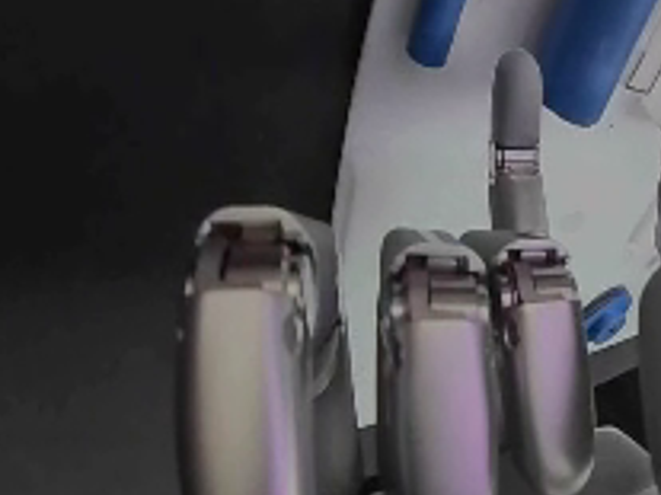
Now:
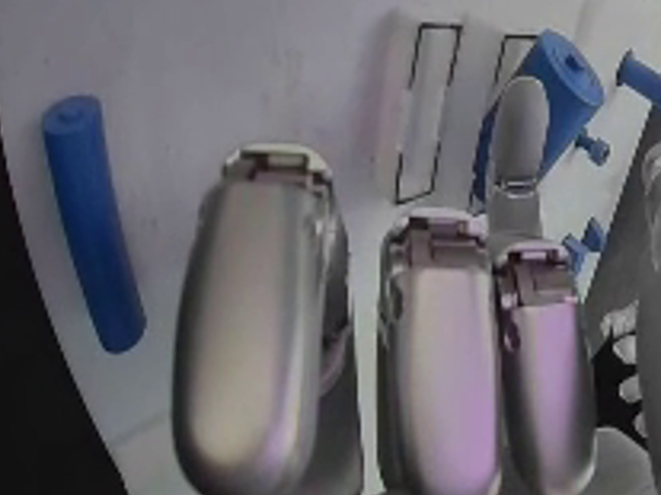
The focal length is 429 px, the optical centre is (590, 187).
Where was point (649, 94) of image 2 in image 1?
out of view
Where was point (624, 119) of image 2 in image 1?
out of view
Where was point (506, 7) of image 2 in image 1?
out of view
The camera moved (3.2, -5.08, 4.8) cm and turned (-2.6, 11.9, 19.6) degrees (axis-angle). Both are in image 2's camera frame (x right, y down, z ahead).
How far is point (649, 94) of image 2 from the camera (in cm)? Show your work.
Same point in image 1: out of view, so can't triangulate
Depth ≈ 26.3 cm
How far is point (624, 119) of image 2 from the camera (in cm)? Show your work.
Same point in image 1: out of view, so can't triangulate
Depth ≈ 32.8 cm
